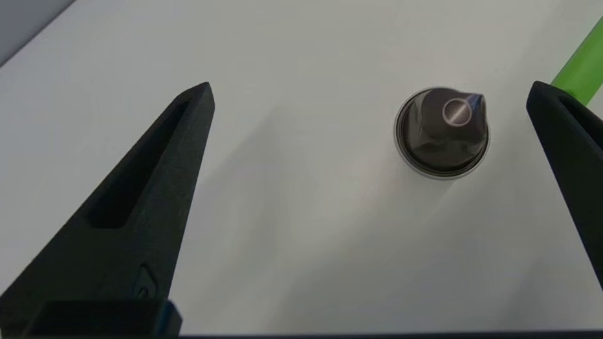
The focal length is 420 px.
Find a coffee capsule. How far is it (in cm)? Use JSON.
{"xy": [442, 133], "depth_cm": 14.1}
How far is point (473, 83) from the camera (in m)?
0.174
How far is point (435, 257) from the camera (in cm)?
15.5
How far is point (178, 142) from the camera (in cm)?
9.2
